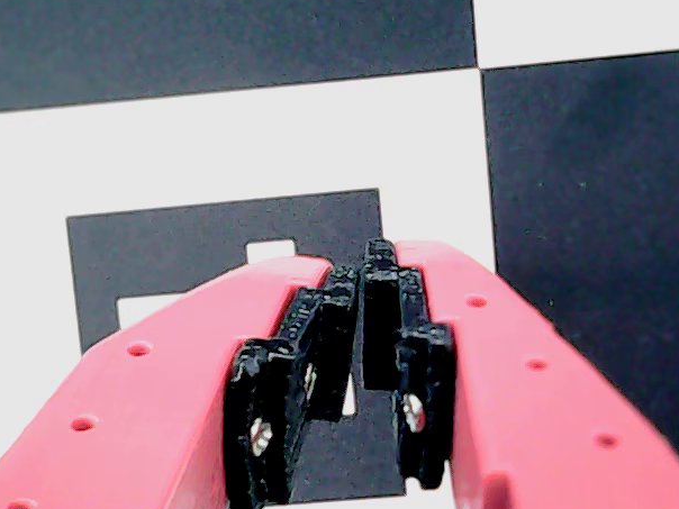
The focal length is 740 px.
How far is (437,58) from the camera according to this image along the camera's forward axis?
14.1cm

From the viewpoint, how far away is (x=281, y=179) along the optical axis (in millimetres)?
145

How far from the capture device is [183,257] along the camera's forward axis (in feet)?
0.484

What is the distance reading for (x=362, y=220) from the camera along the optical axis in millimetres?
145

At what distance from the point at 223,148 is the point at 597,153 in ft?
0.241

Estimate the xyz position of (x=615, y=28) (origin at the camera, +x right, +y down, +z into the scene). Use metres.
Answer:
(0.054, -0.044, 0.138)

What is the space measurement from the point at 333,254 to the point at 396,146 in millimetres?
24

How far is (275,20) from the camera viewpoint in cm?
14.3

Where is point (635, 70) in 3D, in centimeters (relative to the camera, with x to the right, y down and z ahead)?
(5.8, -3.6, 13.9)

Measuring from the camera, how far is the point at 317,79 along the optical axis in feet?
0.470

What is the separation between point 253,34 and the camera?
0.471 feet

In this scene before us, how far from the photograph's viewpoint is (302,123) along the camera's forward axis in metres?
0.144

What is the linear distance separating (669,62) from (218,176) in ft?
0.300

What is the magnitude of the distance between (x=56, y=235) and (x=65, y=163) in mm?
15

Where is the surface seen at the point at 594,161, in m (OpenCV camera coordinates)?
(0.050, -0.018, 0.141)

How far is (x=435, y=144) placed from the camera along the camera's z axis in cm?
14.3

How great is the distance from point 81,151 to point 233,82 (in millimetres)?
34

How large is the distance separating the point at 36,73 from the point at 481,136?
0.090 meters
